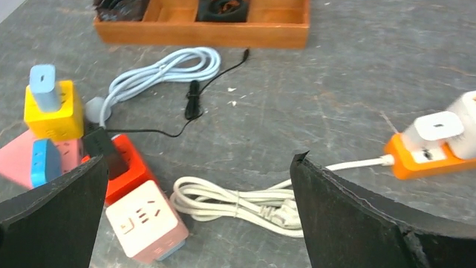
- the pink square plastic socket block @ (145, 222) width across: 6.2 cm
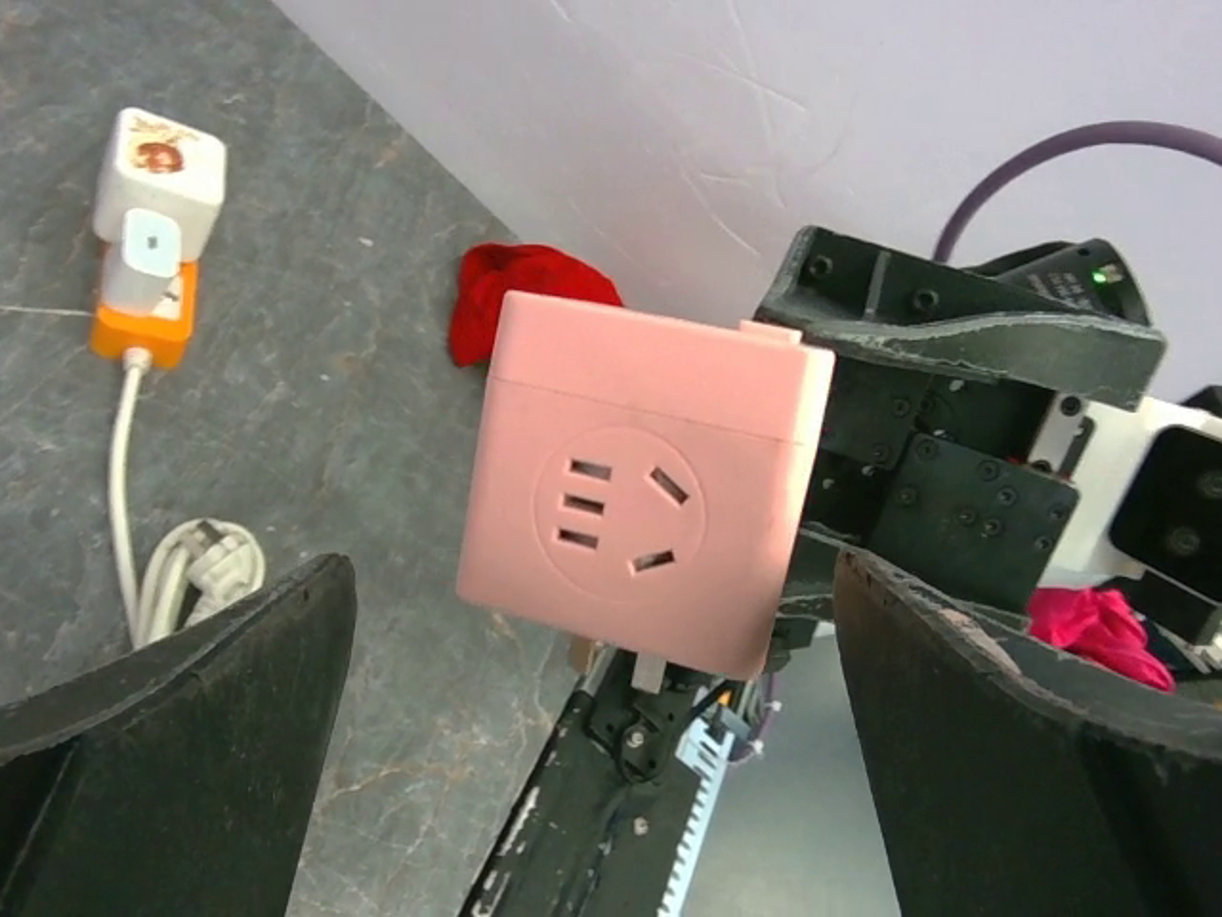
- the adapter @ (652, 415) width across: 5.8 cm
